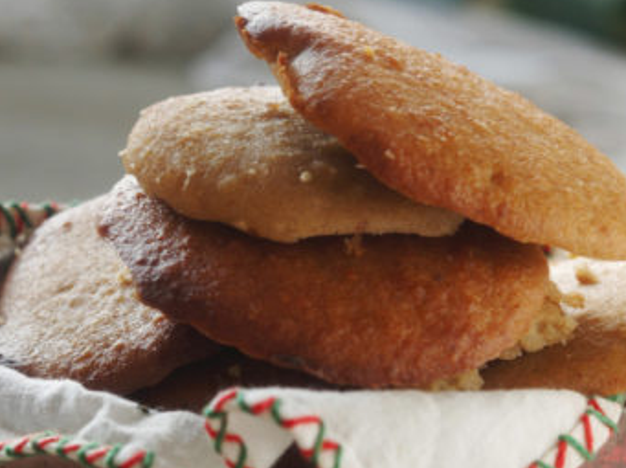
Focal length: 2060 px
Tell me the distance from the camera to the golden brown cookie located at x=333, y=292. (Unit: centimetres) Leave out the unit. 39.9
